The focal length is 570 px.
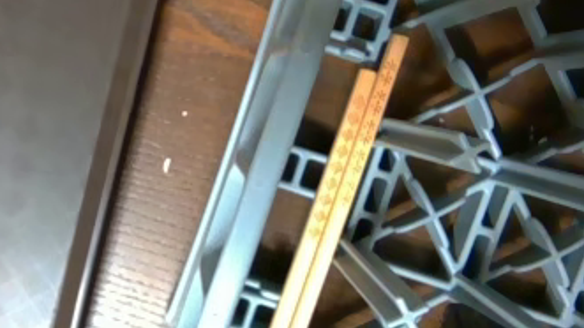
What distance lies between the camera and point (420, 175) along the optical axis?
10.36 inches

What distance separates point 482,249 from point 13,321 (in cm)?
21.3

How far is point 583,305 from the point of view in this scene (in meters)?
0.273

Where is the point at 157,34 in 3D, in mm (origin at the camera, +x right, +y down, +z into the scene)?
(-60, -58, 250)

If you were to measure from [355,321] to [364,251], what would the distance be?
0.048 metres

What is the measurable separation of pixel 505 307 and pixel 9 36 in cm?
23.4

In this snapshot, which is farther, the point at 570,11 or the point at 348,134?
the point at 570,11

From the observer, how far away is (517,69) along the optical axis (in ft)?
0.835

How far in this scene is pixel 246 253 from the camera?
16.5 cm

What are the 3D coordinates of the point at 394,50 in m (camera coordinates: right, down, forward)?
(0.040, -0.046, 0.240)

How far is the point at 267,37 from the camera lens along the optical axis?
0.720 feet

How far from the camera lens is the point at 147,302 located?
0.860 feet

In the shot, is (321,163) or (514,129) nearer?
(321,163)

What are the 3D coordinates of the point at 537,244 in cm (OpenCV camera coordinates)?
(10.1, 3.3, 26.4)

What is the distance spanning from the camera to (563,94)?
0.853 feet

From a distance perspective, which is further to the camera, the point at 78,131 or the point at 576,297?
the point at 576,297

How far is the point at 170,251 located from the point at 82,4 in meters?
0.119

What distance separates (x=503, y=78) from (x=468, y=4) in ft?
0.111

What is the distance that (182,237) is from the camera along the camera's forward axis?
261 mm

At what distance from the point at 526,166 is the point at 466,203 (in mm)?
29

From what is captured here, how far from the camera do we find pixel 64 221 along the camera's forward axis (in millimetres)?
251
